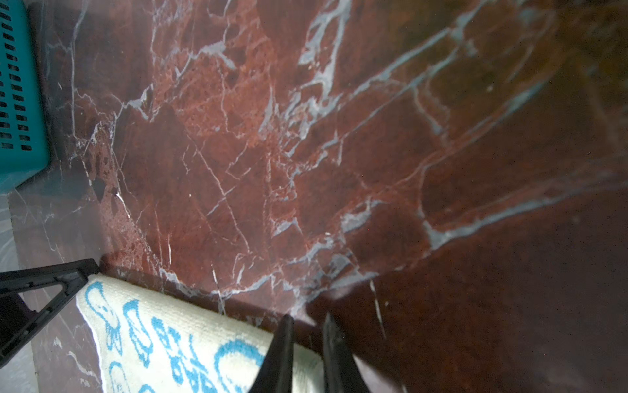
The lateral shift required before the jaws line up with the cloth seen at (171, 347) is 89 millimeters to the left.
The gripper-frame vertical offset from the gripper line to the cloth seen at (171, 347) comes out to 63 millimeters down.
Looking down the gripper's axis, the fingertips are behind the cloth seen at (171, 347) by 30 millimeters.
